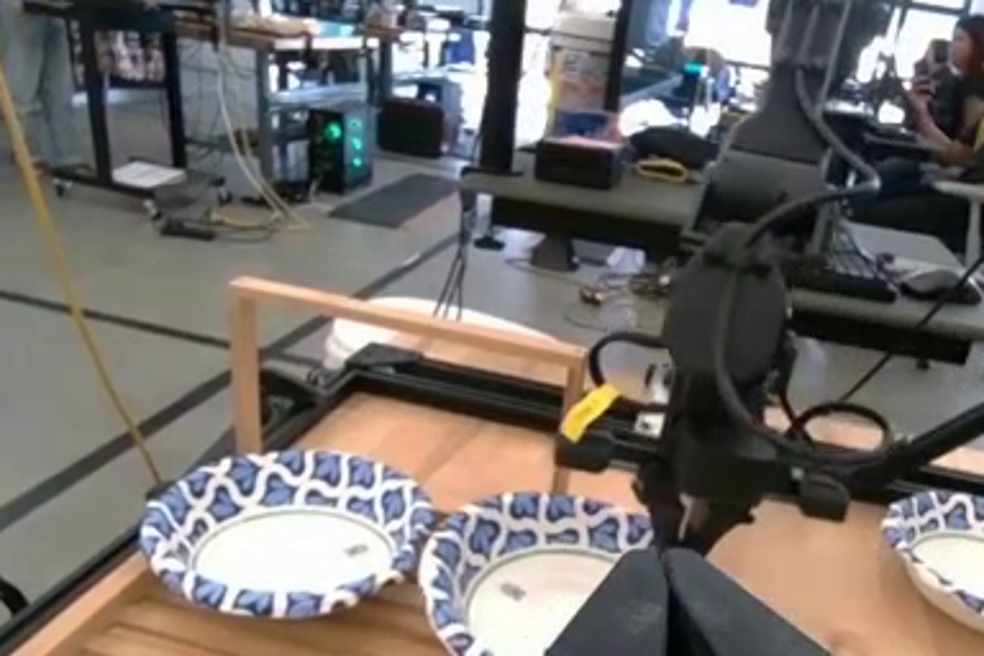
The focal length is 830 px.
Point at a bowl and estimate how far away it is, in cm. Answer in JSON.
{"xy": [283, 531], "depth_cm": 56.3}
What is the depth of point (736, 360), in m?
0.42
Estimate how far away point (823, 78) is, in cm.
50.4
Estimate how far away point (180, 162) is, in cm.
416.2
